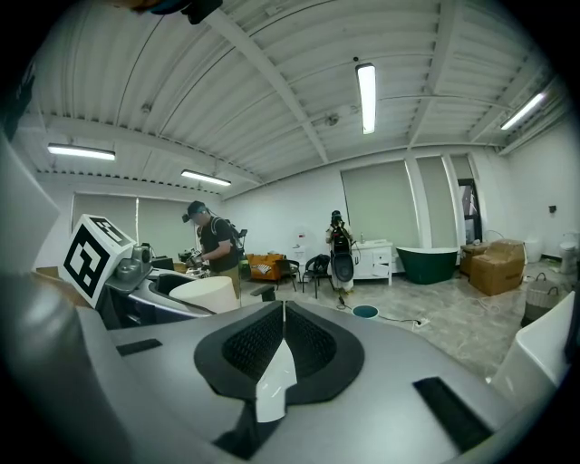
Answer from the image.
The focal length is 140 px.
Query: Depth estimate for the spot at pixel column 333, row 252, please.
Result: Roughly 2.078 meters.
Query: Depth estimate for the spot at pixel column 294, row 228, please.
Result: Roughly 3.315 meters.
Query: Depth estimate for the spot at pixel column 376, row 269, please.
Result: Roughly 2.173 meters.
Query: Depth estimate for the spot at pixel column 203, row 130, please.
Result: Roughly 1.582 meters.
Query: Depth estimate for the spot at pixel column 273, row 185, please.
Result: Roughly 3.555 meters.
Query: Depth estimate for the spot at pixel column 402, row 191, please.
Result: Roughly 2.366 meters.
